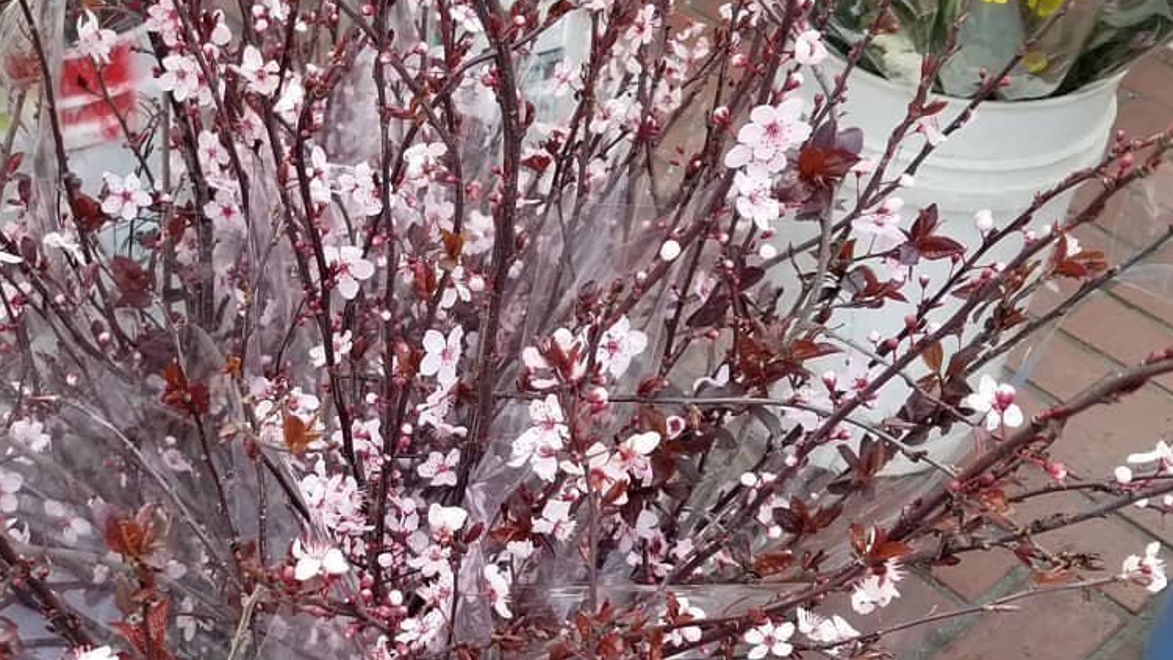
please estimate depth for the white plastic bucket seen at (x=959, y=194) 6 feet.
